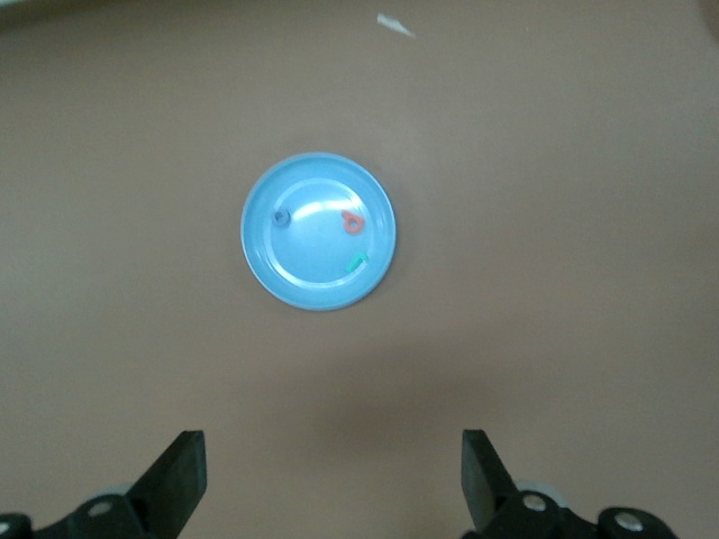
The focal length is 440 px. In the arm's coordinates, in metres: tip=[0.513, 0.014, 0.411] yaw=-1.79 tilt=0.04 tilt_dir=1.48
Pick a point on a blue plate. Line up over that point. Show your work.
Blue plate: pixel (318, 233)
Spot straight below the gripper: (369, 293)
Offset right in the picture ≈ -0.065 m
Offset up in the picture ≈ 0.080 m
Picture right, in the arm's axes = (cos(yaw), sin(yaw)) = (cos(-1.79), sin(-1.79)) = (-0.217, -0.976)
Picture up, in the arm's axes = (-sin(yaw), cos(yaw)) = (0.976, -0.217)
Move = offset right × picture right + offset up × picture up = -0.065 × (-0.217, -0.976) + 0.080 × (0.976, -0.217) = (0.092, 0.046) m
New position = tip + move = (0.513, 0.014) + (0.092, 0.046) = (0.605, 0.060) m
Length of the move = √(0.092² + 0.046²) = 0.103 m
Lined up before the move (within 0.02 m)? 0.103 ≥ 0.02, so no
